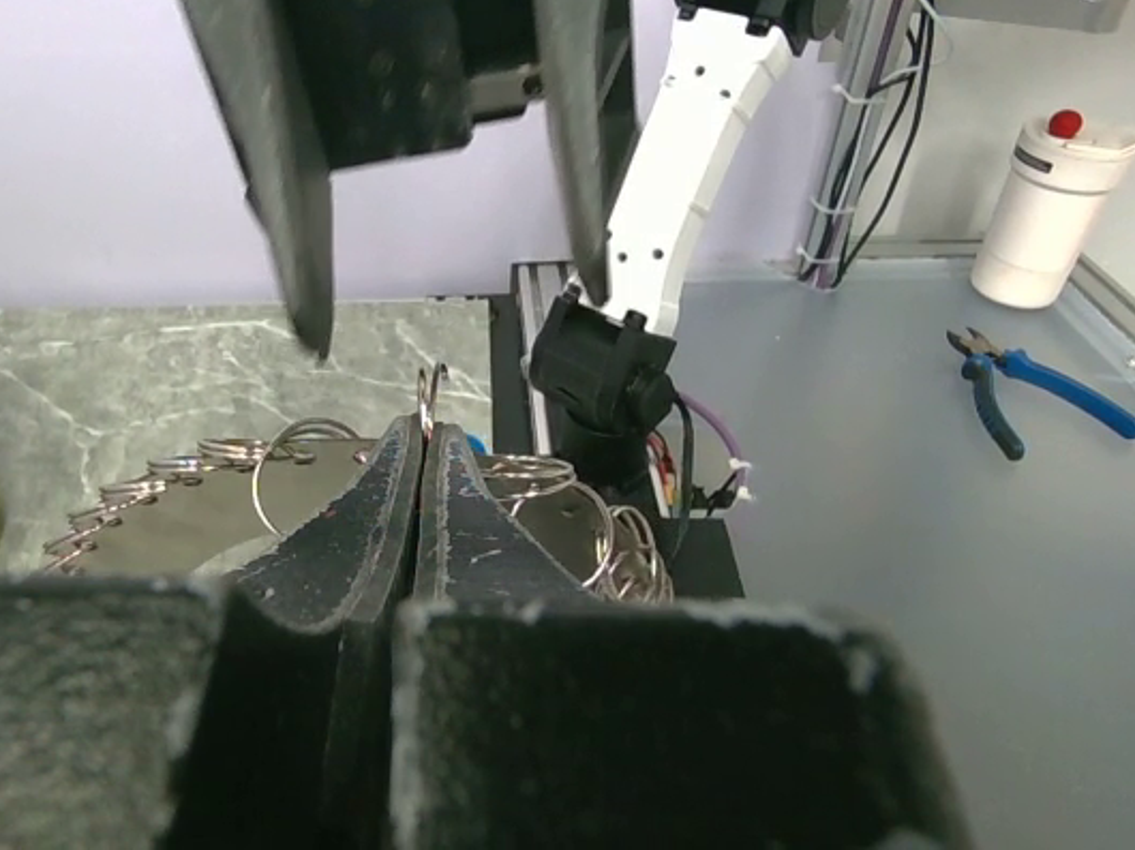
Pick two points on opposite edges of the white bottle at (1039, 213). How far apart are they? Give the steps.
Real size ≈ 16.9 cm
Opposite edges: (990, 296), (1095, 122)
Size in the image = √((1095 − 990)² + (296 − 122)²) = 203 px
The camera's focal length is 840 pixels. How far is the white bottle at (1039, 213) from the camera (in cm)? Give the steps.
Depth = focal length × real size / size in the image = 840 × 16.9 / 203 = 69.9 cm
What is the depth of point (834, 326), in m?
0.764
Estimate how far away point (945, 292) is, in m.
0.801
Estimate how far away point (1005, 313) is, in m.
0.774
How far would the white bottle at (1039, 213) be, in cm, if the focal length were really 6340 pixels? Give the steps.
Depth = focal length × real size / size in the image = 6340 × 16.9 / 203 = 527.8 cm
